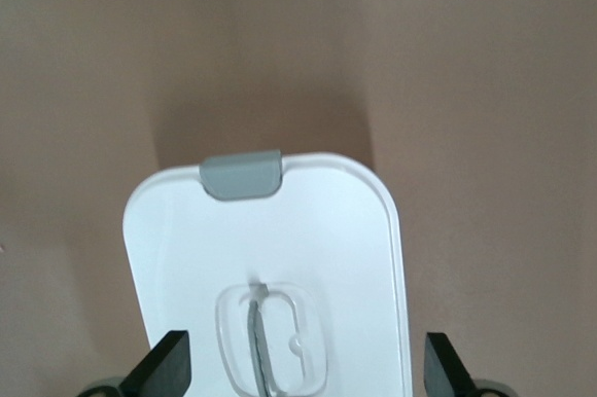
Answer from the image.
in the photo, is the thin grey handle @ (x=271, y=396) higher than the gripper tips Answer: No.
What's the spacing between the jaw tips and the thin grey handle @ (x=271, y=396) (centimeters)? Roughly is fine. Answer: It measures 23 cm.
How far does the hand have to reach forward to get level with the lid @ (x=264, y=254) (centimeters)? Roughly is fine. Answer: About 16 cm, forward only.
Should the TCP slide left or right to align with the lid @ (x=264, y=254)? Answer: Left, no doubt.
